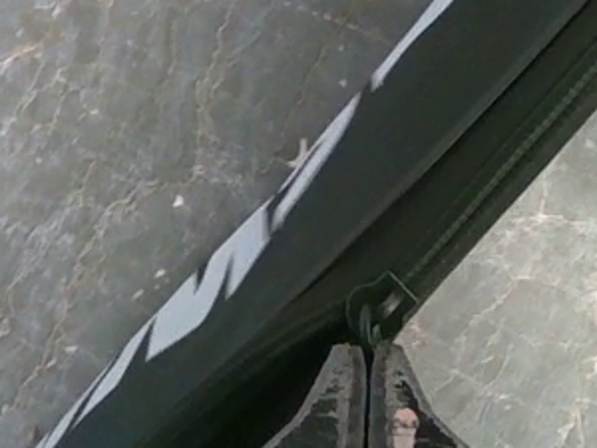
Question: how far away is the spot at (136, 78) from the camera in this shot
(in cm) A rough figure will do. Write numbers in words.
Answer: thirty-two centimetres

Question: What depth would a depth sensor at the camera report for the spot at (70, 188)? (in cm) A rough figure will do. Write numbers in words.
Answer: thirty-one centimetres

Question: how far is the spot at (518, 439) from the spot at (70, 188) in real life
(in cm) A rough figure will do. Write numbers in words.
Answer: eighteen centimetres

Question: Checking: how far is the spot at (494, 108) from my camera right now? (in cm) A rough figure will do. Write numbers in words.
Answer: fifteen centimetres

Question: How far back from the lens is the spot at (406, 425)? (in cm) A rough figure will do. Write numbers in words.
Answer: ten centimetres

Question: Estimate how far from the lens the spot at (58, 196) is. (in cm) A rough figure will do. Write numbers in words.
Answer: thirty-one centimetres

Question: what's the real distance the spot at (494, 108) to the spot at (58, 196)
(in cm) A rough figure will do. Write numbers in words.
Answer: twenty centimetres

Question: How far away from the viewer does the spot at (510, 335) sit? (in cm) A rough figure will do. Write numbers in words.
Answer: thirty-one centimetres

